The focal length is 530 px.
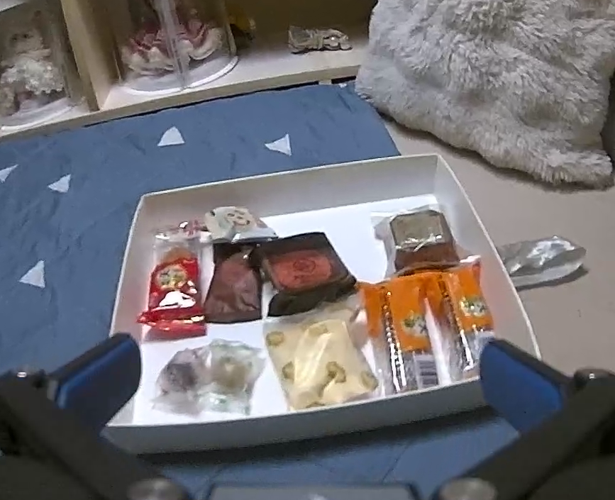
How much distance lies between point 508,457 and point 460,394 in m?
0.306

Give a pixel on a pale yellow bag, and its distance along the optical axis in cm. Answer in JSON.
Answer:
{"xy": [320, 364], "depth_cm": 39.5}

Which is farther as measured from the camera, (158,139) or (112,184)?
(158,139)

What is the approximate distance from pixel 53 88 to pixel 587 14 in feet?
2.536

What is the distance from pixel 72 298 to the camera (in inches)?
19.69

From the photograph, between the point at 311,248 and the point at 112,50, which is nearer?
the point at 311,248

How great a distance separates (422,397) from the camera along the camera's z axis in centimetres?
34.7

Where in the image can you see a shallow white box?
[299,170]

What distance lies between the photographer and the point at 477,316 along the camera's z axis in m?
0.406

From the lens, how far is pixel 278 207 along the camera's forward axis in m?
0.562

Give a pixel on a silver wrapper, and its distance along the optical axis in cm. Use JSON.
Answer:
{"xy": [540, 261], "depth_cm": 49.3}

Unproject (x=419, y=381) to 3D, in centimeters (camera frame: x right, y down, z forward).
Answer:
(8.1, 9.5, 36.8)

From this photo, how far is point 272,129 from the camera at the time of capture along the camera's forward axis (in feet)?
2.215

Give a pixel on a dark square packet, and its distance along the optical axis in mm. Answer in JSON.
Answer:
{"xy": [306, 271], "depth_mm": 456}

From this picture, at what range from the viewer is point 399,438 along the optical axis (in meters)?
0.363

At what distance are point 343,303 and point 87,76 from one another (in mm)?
549

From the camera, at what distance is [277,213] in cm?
56.5

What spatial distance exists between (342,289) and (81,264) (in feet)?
0.940

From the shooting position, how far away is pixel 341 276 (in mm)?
452

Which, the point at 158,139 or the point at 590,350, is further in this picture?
the point at 158,139

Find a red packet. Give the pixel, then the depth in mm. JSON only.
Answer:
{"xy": [172, 287], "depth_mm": 464}

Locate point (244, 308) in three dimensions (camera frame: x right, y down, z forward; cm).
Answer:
(-5.6, 5.3, 46.7)
